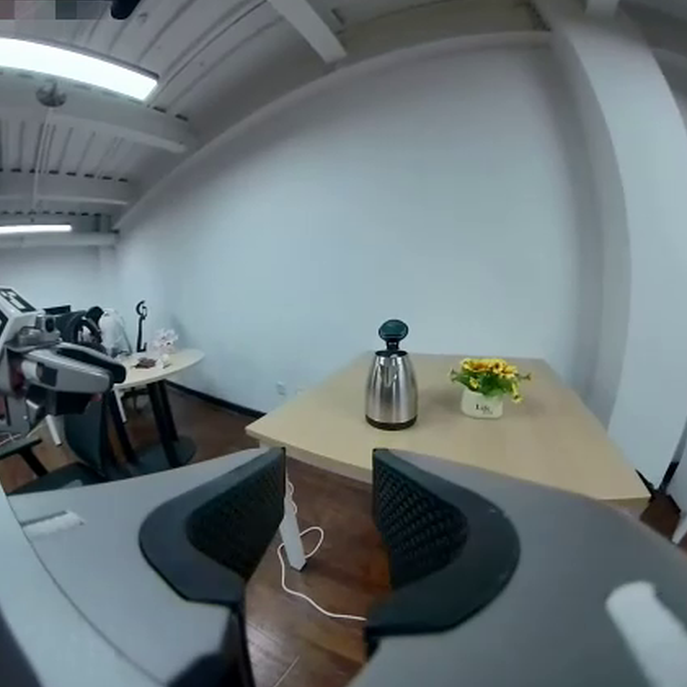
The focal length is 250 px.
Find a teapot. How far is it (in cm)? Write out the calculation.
Location: (390, 385)
Endpoints: (367, 374), (413, 374)
Apparent size = 413 − 367 = 46 px
Real size ≈ 12.4 cm
Depth = focal length × real size ÷ apparent size = 250 × 12.4 ÷ 46 = 67.4 cm
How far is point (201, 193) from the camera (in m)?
2.160
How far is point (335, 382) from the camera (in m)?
1.033
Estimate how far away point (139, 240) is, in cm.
312.3
